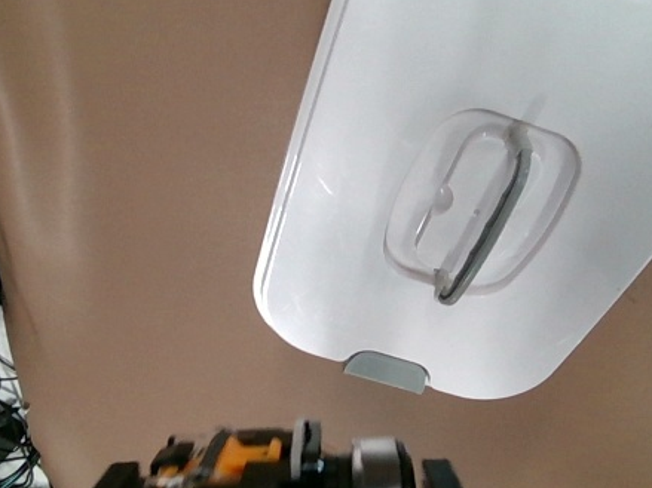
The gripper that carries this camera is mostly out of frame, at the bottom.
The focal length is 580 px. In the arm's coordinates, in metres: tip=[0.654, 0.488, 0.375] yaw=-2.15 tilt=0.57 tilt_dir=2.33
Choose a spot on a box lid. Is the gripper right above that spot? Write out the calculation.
Box lid: pixel (360, 180)
Where the gripper would land: (351, 142)
Error right in the image ≈ 0.006 m
Error up in the image ≈ -0.024 m
Image right, in the arm's axes = (cos(yaw), sin(yaw)) = (cos(-2.15), sin(-2.15)) = (-0.547, -0.837)
Image up, in the arm's axes = (-sin(yaw), cos(yaw)) = (0.837, -0.547)
Move = error right × image right + error up × image up = 0.006 × (-0.547, -0.837) + (-0.024) × (0.837, -0.547) = (-0.023, 0.008) m
New position = tip + move = (0.654, 0.488) + (-0.023, 0.008) = (0.631, 0.496) m
Length of the move = √((-0.023)² + 0.008²) = 0.024 m
Lined up (within 0.02 m)? 0.024 ≥ 0.02, so no
